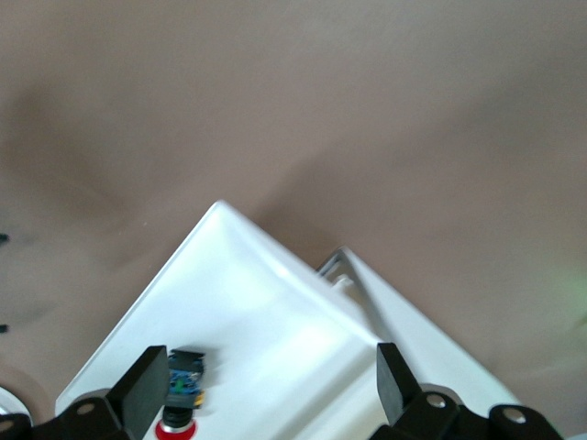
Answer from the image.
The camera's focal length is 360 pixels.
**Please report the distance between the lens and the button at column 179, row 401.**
The camera is separated from the button at column 179, row 401 by 32.6 cm.

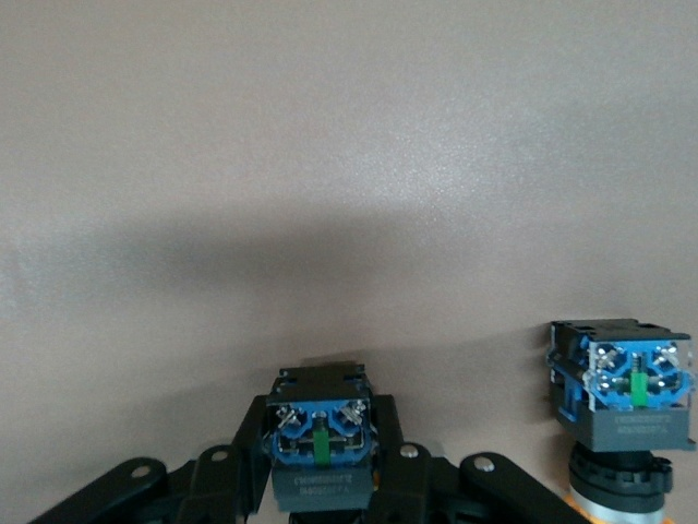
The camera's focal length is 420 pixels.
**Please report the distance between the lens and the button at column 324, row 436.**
The camera is separated from the button at column 324, row 436 by 13.6 cm.

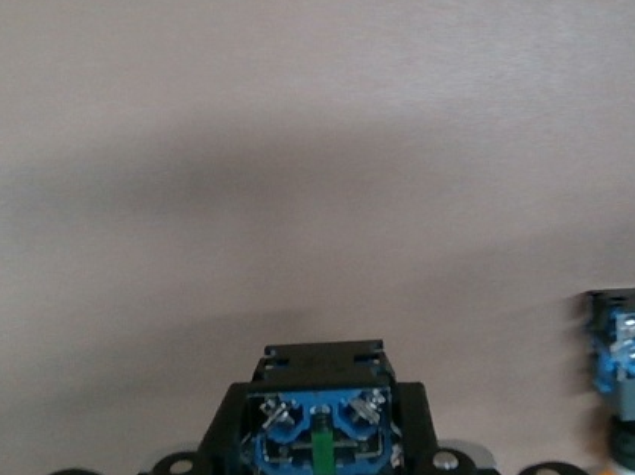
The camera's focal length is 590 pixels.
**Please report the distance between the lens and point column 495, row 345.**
The camera is separated from point column 495, row 345 by 22.0 cm.

